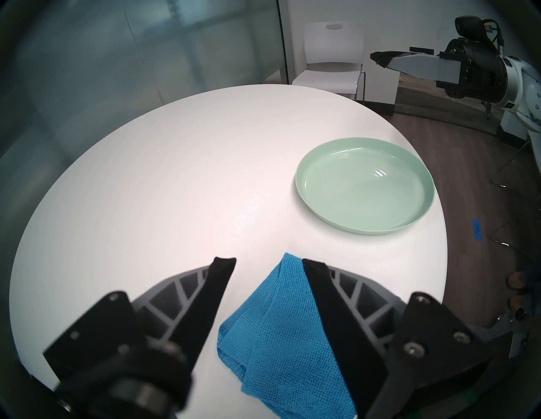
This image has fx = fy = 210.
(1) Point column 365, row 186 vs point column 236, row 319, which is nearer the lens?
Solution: point column 236, row 319
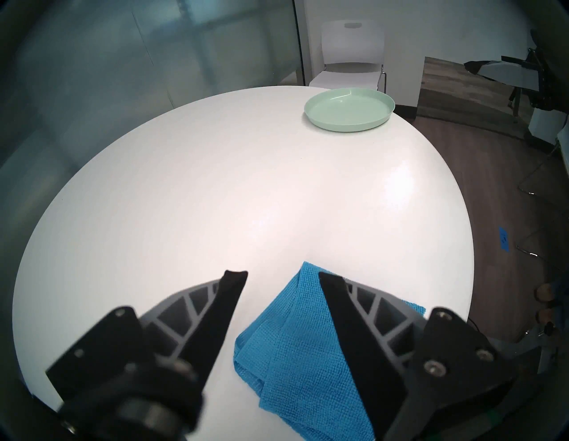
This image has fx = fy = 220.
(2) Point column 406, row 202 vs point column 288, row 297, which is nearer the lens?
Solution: point column 288, row 297
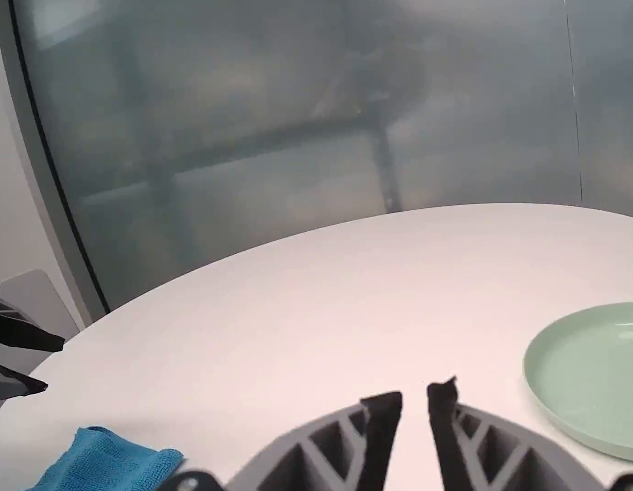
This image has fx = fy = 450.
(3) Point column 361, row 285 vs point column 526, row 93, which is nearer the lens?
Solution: point column 361, row 285
